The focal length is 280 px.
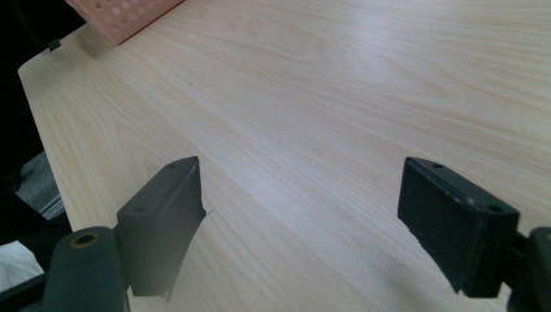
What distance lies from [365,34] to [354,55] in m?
0.03

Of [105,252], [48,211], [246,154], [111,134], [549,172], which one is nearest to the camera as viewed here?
[105,252]

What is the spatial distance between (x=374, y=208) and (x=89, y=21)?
1.576ft

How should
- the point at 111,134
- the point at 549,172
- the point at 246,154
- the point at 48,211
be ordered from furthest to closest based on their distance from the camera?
the point at 48,211 > the point at 111,134 > the point at 246,154 > the point at 549,172

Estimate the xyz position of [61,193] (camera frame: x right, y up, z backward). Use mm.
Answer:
(-184, -31, -242)

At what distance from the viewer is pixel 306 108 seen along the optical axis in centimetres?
21.1

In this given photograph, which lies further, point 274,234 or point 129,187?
point 129,187

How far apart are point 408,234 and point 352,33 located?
185 millimetres

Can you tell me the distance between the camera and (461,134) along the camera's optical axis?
161mm

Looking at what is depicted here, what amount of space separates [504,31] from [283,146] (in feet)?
0.57

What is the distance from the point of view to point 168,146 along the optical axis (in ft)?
0.77

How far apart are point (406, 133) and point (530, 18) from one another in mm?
130

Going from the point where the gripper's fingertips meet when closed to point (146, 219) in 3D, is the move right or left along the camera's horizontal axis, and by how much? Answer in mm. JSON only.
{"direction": "left", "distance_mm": 39}

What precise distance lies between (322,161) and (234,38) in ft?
0.66

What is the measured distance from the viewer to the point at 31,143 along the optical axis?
4.309 feet

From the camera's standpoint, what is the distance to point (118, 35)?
398 mm

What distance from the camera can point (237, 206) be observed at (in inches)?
7.03

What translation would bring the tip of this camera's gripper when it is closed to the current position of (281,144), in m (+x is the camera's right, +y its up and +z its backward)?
(-0.004, 0.016, -0.085)

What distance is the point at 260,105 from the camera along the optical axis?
0.751ft

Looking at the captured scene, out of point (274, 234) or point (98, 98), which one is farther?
point (98, 98)

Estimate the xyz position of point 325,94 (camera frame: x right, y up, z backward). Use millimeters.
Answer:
(39, 47, -214)

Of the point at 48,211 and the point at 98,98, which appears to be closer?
the point at 98,98

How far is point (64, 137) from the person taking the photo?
11.65 inches

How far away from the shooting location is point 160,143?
240 mm

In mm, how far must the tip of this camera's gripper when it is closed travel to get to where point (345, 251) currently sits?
57

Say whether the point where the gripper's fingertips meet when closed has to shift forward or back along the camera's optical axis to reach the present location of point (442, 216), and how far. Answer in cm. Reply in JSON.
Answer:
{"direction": "back", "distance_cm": 3.5}

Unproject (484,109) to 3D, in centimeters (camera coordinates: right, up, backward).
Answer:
(12.4, 2.8, -16.5)
